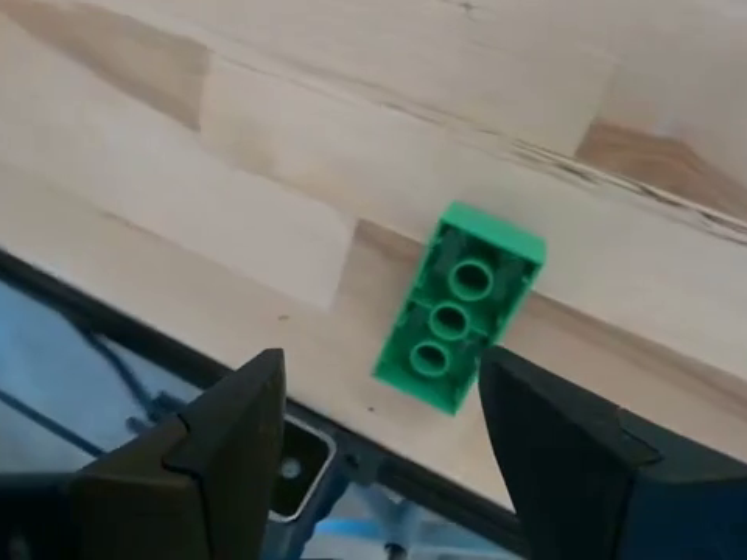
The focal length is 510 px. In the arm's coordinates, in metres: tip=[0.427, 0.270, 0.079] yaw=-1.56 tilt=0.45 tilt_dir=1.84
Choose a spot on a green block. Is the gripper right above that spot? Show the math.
Green block: pixel (484, 255)
Where the gripper would land: (450, 270)
Error right in the image ≈ 0.009 m
Error up in the image ≈ 0.006 m
Image right, in the arm's axes = (cos(yaw), sin(yaw)) = (cos(-1.56), sin(-1.56)) = (0.011, -1.000)
Image up, in the arm's axes = (-sin(yaw), cos(yaw)) = (1.000, 0.011)
Move = error right · image right + error up · image up = 0.009 · (0.011, -1.000) + 0.006 · (1.000, 0.011) = (0.006, -0.009) m
New position = tip + move = (0.427, 0.270) + (0.006, -0.009) = (0.433, 0.261) m
Length of the move = √(0.006² + (-0.009)²) = 0.011 m
Lined up (within 0.02 m)? 0.011 < 0.02, so yes
